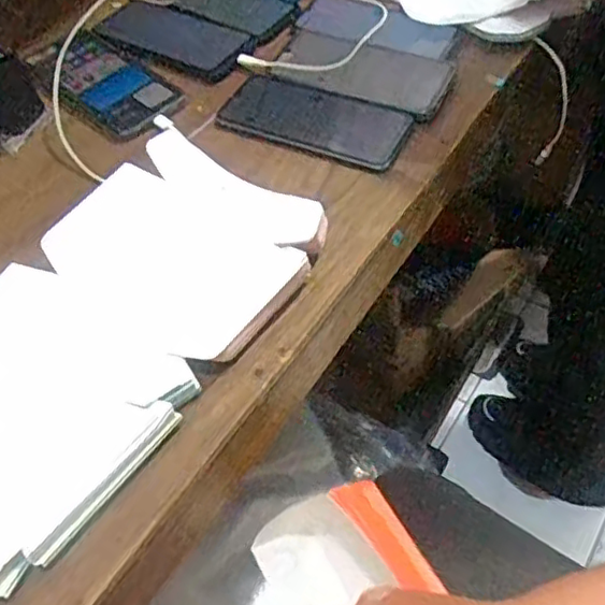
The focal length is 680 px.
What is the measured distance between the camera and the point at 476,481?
3.943ft

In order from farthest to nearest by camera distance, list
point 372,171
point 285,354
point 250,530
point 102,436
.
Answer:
point 250,530 > point 372,171 > point 285,354 > point 102,436

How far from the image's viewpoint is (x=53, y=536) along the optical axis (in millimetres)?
372

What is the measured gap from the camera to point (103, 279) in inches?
19.04

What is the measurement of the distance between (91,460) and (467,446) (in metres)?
0.939

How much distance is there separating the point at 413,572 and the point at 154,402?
194mm

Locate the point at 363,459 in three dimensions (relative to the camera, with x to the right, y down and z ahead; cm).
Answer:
(8.0, 20.4, 88.3)

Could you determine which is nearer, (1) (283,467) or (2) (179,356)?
(2) (179,356)

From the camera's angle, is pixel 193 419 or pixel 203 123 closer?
pixel 193 419

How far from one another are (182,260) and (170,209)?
0.048 meters

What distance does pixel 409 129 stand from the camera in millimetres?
576

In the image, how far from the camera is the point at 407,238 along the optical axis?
547 mm

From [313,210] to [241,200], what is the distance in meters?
0.059

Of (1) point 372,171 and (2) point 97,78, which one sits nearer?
(1) point 372,171

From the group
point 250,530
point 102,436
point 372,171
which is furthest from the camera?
point 250,530

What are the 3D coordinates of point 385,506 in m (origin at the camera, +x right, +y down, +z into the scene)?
(0.055, 0.135, 0.450)

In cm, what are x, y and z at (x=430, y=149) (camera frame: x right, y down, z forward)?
(10.7, -12.7, 55.9)

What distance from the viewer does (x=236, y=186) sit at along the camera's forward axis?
51.2 cm

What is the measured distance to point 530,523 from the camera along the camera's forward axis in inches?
46.06

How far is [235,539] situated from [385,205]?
1.494ft

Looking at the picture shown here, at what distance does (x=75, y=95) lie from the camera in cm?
62.6

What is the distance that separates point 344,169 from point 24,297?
267 millimetres
